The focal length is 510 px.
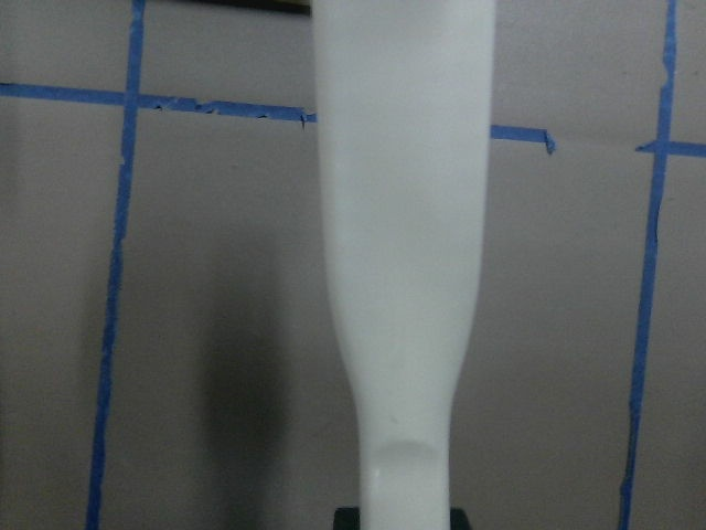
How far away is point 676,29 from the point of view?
0.38m

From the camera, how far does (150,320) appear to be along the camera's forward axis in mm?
379

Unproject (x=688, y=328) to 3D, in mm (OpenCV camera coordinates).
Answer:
(253, 49, 385)

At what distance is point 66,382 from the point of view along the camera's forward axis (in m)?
0.38

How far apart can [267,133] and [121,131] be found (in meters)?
0.11

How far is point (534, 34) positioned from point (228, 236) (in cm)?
27.3

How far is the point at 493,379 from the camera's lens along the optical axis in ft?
1.26

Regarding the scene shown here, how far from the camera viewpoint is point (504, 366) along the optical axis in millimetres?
383

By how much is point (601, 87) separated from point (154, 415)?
1.356 feet

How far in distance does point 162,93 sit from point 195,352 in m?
0.19

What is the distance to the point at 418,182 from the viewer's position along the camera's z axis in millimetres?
132

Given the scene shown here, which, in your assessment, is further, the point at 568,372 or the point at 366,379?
the point at 568,372

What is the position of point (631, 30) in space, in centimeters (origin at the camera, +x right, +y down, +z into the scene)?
(20.8, -17.4, 38.0)

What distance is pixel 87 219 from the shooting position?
37.6cm

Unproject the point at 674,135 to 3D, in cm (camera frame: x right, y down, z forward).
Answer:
(24.1, -9.6, 38.2)

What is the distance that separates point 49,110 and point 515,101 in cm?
34.5

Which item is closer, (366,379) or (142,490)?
(366,379)

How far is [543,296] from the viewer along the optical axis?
38.3 centimetres

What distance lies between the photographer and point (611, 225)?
15.07 inches

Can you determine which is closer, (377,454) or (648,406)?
(377,454)

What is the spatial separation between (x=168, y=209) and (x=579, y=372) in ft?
1.09
